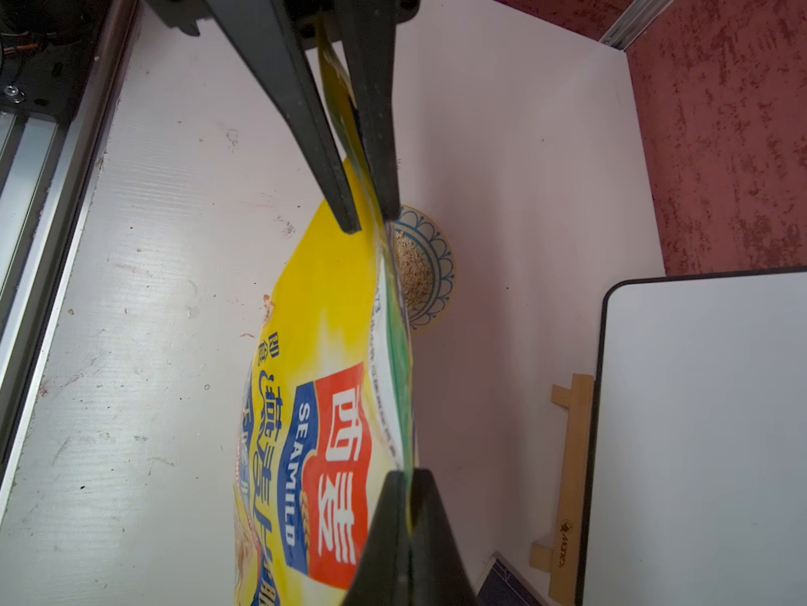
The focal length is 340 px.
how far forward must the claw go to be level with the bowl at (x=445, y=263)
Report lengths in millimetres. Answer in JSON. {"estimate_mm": 258}
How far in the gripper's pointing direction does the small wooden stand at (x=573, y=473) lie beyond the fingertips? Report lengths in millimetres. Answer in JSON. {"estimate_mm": 161}
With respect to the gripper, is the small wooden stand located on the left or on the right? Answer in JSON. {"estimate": "right"}
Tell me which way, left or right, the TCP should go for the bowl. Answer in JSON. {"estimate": "right"}
